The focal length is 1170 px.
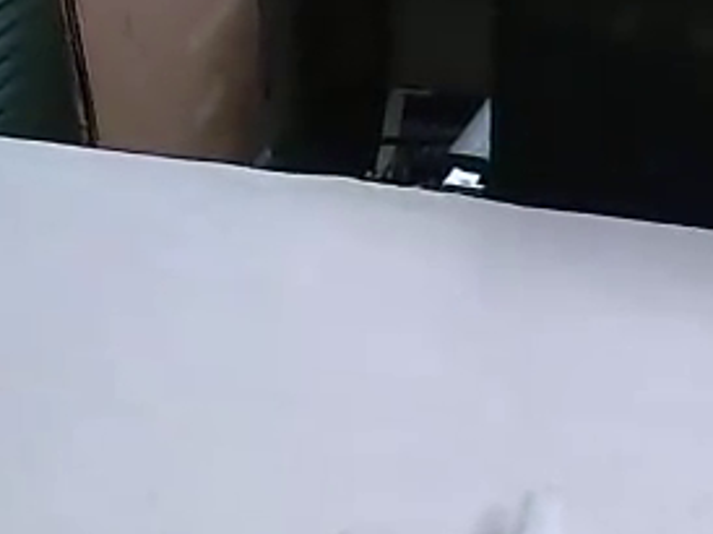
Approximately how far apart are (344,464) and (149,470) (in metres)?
0.06

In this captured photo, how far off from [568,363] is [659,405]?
0.04 m

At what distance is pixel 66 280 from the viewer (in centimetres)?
45.5

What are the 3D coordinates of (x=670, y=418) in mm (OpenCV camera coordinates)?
(104, 50, 381)

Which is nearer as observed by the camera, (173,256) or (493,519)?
(493,519)

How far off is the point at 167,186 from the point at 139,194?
1.3cm

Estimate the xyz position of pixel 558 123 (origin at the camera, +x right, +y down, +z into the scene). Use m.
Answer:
(0.129, -0.091, 0.757)

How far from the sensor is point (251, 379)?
15.71 inches

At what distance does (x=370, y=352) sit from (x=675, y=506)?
12.2cm

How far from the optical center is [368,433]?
0.37m

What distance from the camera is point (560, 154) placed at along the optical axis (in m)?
0.77

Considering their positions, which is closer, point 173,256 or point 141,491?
point 141,491

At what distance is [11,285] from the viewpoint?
17.75 inches

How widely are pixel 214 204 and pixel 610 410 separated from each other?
0.20 meters

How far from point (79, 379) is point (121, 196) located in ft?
0.43

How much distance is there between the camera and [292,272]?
459 mm

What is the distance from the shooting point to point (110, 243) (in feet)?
1.57

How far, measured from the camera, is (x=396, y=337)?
0.42m

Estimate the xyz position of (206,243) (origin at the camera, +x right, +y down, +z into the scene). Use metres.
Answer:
(-0.059, -0.009, 0.477)

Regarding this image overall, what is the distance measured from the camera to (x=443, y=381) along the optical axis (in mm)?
399
